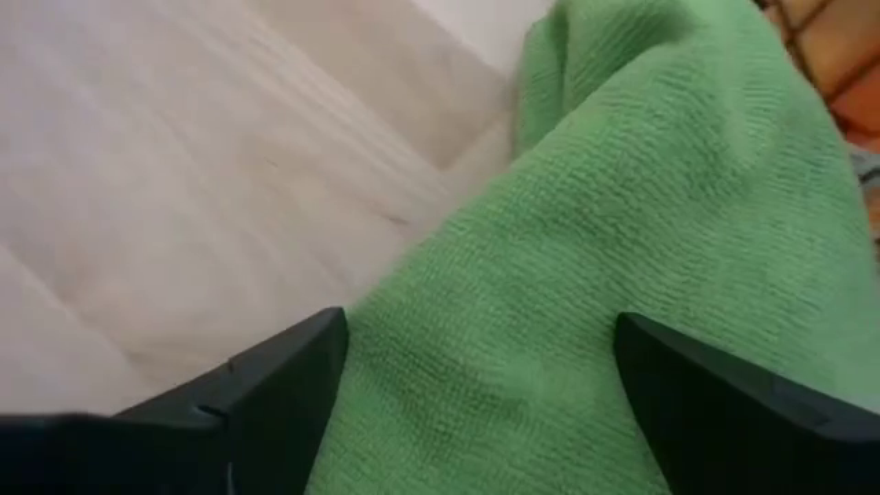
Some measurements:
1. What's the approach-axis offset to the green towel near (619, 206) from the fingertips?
0.6 centimetres
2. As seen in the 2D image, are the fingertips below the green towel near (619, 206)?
Yes
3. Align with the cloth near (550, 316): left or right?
Right
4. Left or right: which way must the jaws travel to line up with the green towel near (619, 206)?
Right
